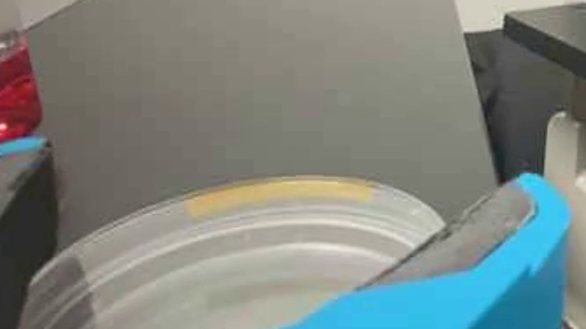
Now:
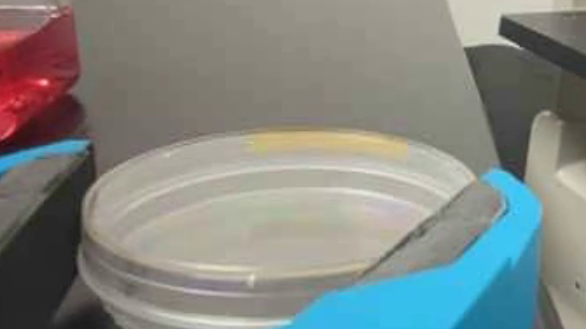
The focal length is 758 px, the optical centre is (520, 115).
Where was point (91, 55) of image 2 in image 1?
[66, 85]
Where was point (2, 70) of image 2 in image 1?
out of view
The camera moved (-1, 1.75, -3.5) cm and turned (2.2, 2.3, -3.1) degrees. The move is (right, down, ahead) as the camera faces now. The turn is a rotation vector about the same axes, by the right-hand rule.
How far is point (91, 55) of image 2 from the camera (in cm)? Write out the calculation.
In image 1: (66, 85)
Lens distortion: too large to triangulate
Depth by eye ≈ 37.9 cm
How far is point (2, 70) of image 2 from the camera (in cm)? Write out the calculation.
In image 1: out of view, so can't triangulate
Depth by eye ≈ 26.9 cm
